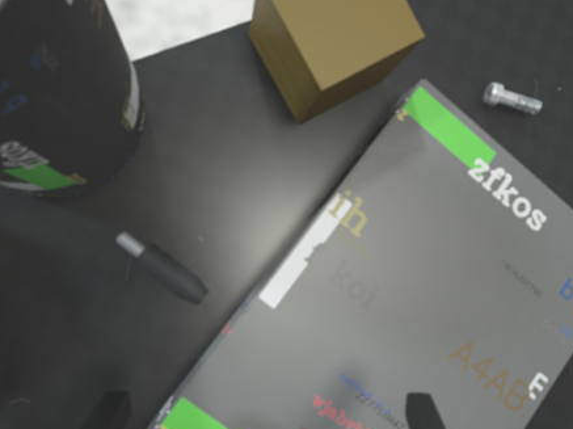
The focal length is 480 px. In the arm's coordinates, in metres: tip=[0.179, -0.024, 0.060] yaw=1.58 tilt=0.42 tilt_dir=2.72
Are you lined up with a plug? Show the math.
Plug: at (164, 269)
Going straight down, the gripper lands at: (258, 376)
Error right in the image ≈ -0.034 m
Error up in the image ≈ 0.039 m
Image right, in the arm's axes = (cos(yaw), sin(yaw)) = (cos(1.58), sin(1.58)) = (-0.009, 1.000)
Image up, in the arm's axes = (-sin(yaw), cos(yaw)) = (-1.000, -0.009)
Move = error right · image right + error up · image up = -0.034 · (-0.009, 1.000) + 0.039 · (-1.000, -0.009) = (-0.039, -0.034) m
Goal = tip + move = (0.179, -0.024) + (-0.039, -0.034) = (0.140, -0.058) m
Length of the move = √((-0.039)² + (-0.034)²) = 0.052 m
Lined up (within 0.02 m)? 0.052 ≥ 0.02, so no
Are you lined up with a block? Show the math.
Block: at (331, 24)
Going straight down, the gripper lands at: (258, 376)
Error right in the image ≈ 0.022 m
Error up in the image ≈ 0.121 m
Image right, in the arm's axes = (cos(yaw), sin(yaw)) = (cos(1.58), sin(1.58)) = (-0.009, 1.000)
Image up, in the arm's axes = (-sin(yaw), cos(yaw)) = (-1.000, -0.009)
Move = error right · image right + error up · image up = 0.022 · (-0.009, 1.000) + 0.121 · (-1.000, -0.009) = (-0.121, 0.021) m
Goal = tip + move = (0.179, -0.024) + (-0.121, 0.021) = (0.058, -0.003) m
Length of the move = √((-0.121)² + 0.021²) = 0.123 m
Lined up (within 0.02 m)? 0.123 ≥ 0.02, so no
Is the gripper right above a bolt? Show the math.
Bolt: at (509, 99)
Going straight down, the gripper lands at: (258, 376)
Error right in the image ≈ 0.111 m
Error up in the image ≈ 0.114 m
Image right, in the arm's axes = (cos(yaw), sin(yaw)) = (cos(1.58), sin(1.58)) = (-0.009, 1.000)
Image up, in the arm's axes = (-sin(yaw), cos(yaw)) = (-1.000, -0.009)
Move = error right · image right + error up · image up = 0.111 · (-0.009, 1.000) + 0.114 · (-1.000, -0.009) = (-0.115, 0.110) m
Goal = tip + move = (0.179, -0.024) + (-0.115, 0.110) = (0.064, 0.086) m
Length of the move = √((-0.115)² + 0.110²) = 0.159 m
Lined up (within 0.02 m)? 0.159 ≥ 0.02, so no
